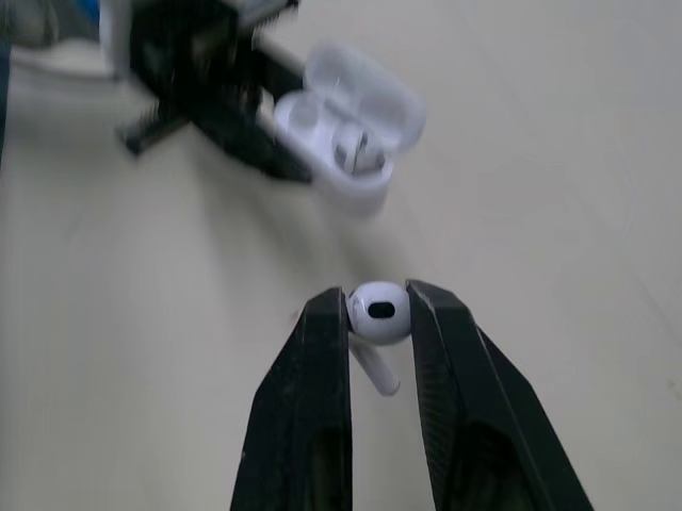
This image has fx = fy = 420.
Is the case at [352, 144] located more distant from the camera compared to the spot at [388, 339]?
yes
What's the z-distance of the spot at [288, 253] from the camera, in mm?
277mm
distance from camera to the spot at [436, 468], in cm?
7.2cm
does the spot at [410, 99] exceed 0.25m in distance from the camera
no
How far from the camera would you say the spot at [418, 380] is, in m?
0.087m
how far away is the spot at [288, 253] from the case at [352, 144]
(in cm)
14.3cm
